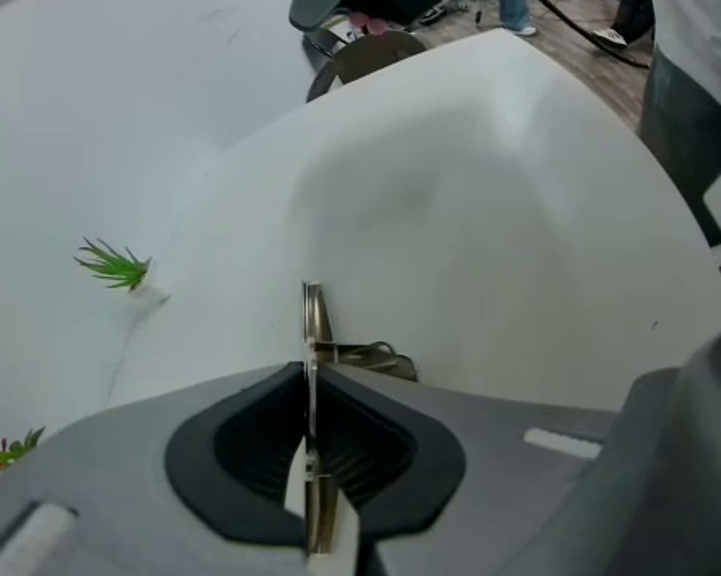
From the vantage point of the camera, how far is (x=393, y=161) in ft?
0.722

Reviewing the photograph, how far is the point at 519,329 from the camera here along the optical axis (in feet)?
0.443

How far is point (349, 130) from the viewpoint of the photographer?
0.271m

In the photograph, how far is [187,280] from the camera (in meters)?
0.275

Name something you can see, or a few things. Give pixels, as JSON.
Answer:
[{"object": "slim silvery metal utensil", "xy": [314, 316]}]

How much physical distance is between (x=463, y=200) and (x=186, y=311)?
309mm

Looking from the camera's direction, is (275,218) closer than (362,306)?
No

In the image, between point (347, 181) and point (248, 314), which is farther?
point (347, 181)

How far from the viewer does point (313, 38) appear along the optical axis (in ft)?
2.773

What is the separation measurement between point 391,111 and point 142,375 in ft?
1.511

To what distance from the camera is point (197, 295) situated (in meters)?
0.254

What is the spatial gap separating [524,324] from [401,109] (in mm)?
260

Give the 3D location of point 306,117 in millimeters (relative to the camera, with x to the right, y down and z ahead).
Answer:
(-79, -281, 338)

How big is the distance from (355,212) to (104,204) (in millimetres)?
397

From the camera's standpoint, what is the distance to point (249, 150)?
37.7 centimetres

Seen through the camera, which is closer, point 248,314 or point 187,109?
point 248,314

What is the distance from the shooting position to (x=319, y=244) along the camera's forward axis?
0.214 meters

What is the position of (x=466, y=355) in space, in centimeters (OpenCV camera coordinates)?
(6.1, 3.9, 14.1)
